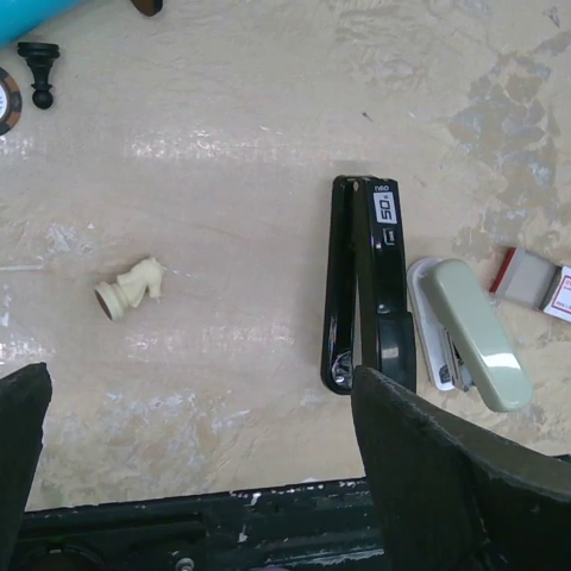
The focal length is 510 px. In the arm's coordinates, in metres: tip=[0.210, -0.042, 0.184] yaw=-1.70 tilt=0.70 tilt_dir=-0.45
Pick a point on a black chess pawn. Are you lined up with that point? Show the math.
Black chess pawn: at (38, 69)
Going straight down, the gripper lands at: (140, 279)
Gap right in the image ≈ -0.051 m
Gap up in the image ≈ 0.114 m
Image right, in the arm's axes = (cos(yaw), sin(yaw)) = (cos(-1.70), sin(-1.70)) = (-0.129, -0.992)
Image up, in the arm's axes = (-sin(yaw), cos(yaw)) = (0.992, -0.129)
Move = gap right · image right + gap up · image up = -0.051 · (-0.129, -0.992) + 0.114 · (0.992, -0.129) = (0.120, 0.036) m
Goal = tip + move = (0.210, -0.042) + (0.120, 0.036) = (0.330, -0.006) m
Distance to move = √(0.120² + 0.036²) = 0.125 m
Lined up (within 0.02 m)? 0.125 ≥ 0.02, so no
